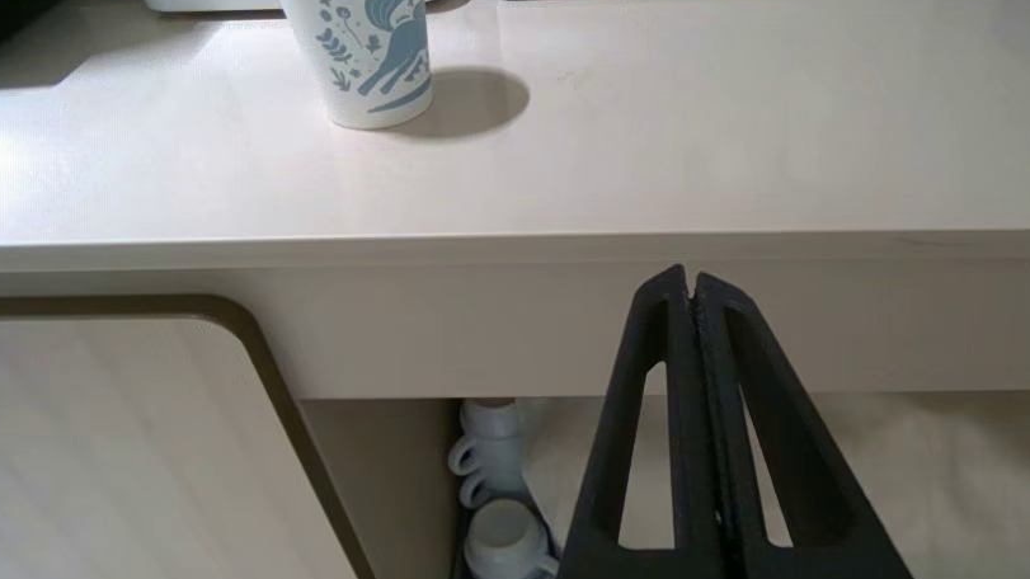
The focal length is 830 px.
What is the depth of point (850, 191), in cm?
35.2
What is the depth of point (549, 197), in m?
0.354
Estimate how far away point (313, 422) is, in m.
0.438
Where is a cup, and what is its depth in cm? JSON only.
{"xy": [508, 544], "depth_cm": 70.7}
